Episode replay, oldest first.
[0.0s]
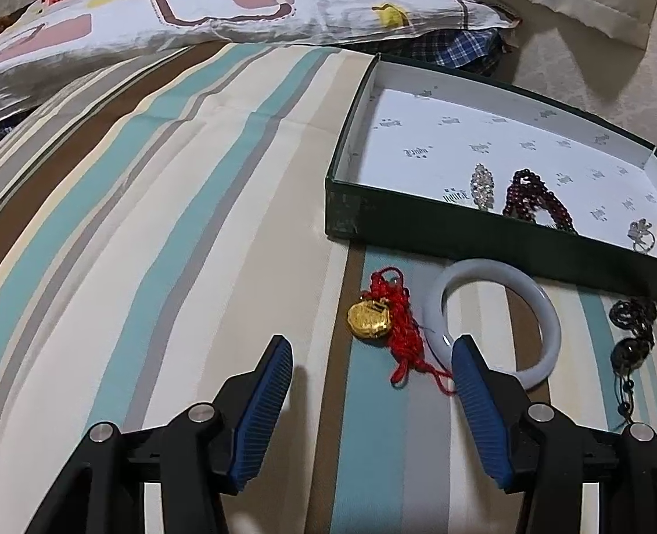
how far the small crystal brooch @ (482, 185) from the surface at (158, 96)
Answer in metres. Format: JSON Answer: {"estimate_m": 0.289}
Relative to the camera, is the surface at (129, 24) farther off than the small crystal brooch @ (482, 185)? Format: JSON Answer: {"estimate": true}
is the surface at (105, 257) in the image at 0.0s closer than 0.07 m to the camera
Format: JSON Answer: {"estimate": false}
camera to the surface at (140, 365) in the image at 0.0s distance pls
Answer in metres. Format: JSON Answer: {"estimate_m": 0.131}
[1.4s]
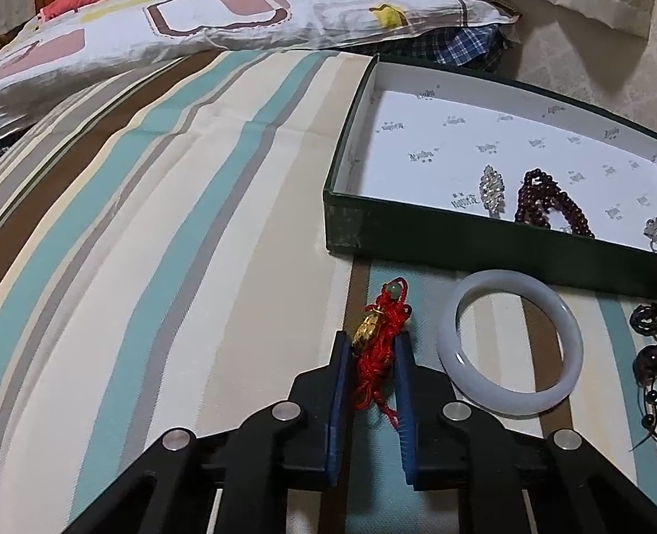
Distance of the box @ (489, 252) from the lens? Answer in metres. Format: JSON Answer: {"estimate_m": 0.148}
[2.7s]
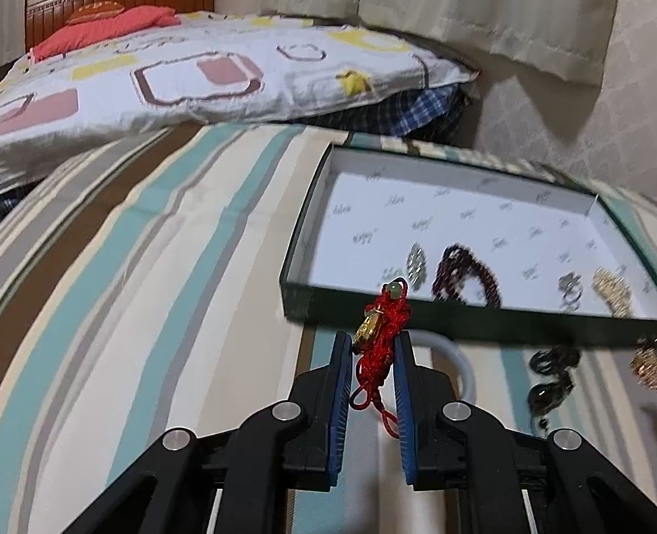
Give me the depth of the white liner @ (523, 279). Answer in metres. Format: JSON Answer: {"estimate_m": 0.272}
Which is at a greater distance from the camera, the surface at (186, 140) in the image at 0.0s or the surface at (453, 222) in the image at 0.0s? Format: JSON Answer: {"estimate": "surface at (186, 140) in the image at 0.0s"}
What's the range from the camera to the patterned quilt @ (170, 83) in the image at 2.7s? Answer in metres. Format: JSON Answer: {"estimate_m": 0.568}
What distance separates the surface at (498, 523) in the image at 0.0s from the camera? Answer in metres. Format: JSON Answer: {"estimate_m": 0.096}
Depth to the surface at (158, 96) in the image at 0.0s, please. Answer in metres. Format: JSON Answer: {"estimate_m": 0.280}
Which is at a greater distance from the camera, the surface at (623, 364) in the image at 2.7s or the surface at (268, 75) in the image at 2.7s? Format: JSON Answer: {"estimate": "surface at (268, 75) in the image at 2.7s"}
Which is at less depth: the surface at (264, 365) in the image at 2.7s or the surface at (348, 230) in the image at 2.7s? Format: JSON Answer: {"estimate": "surface at (264, 365) in the image at 2.7s"}
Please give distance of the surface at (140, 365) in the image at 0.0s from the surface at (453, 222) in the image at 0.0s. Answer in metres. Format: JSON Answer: {"estimate_m": 0.151}
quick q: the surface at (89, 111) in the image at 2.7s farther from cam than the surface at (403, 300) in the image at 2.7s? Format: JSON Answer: {"estimate": true}
